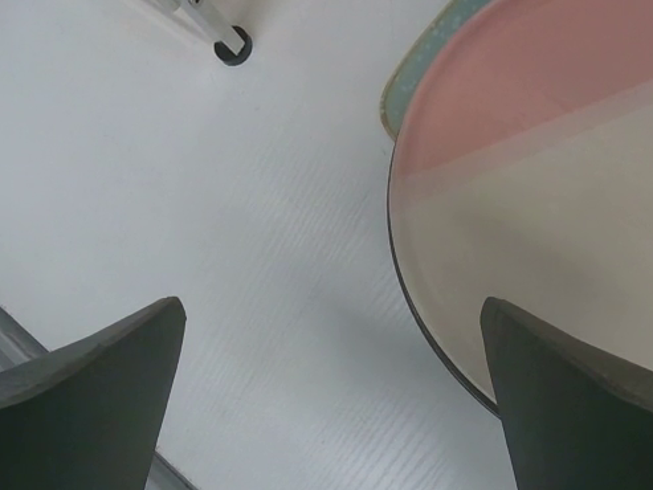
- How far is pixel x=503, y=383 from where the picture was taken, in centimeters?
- That's 13.2 cm.
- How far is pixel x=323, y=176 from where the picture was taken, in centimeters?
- That's 30.1 cm.
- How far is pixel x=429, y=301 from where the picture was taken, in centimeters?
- That's 20.9 cm.
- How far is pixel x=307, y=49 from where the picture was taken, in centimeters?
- That's 31.5 cm.
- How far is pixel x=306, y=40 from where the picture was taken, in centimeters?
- That's 31.6 cm.
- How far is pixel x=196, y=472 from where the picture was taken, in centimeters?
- That's 30.2 cm.
